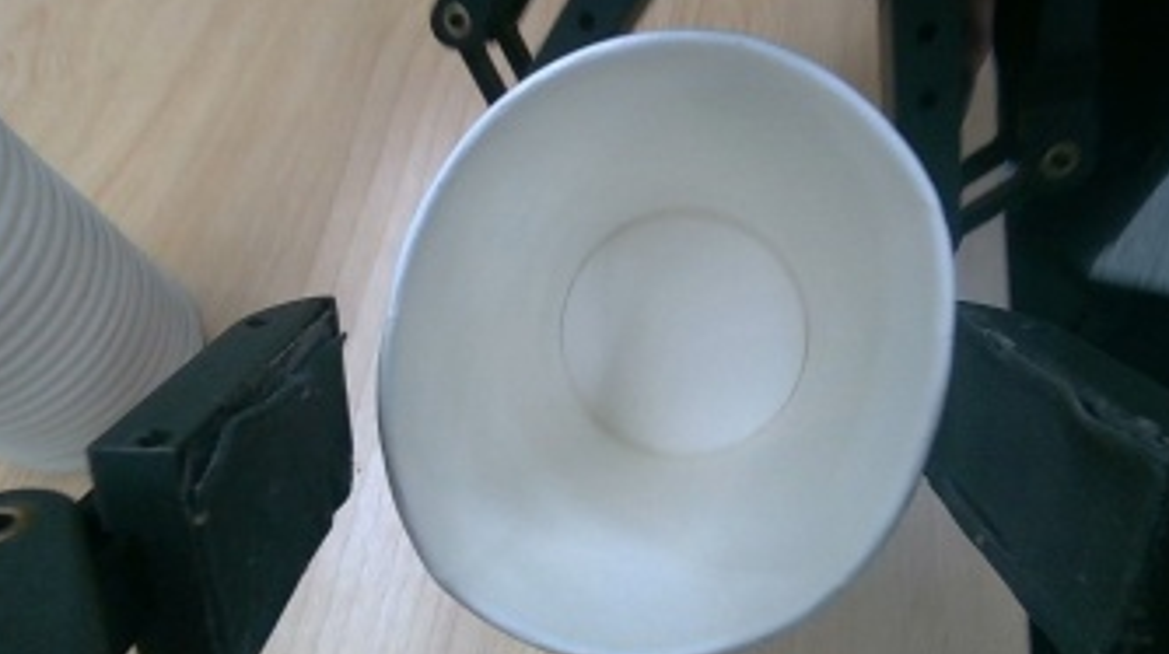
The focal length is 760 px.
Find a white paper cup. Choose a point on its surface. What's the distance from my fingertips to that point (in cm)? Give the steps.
Where the fingertips would meet: pixel (656, 404), depth ≈ 11.4 cm
White paper cup: pixel (666, 354), depth ≈ 11.2 cm
Ahead = object depth - fingertip depth = 11.2 - 11.4 = -0.2 cm
Right of the fingertips ≈ 0.1 cm
Down from the fingertips ≈ -0.7 cm
Straight-line distance = sqrt(ahead^2 + right^2 + down^2) = sqrt((-0.2)^2 + 0.1^2 + (-0.7)^2) = 0.7 cm
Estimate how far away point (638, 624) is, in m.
0.099
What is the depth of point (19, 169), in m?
0.171
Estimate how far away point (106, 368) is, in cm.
20.4
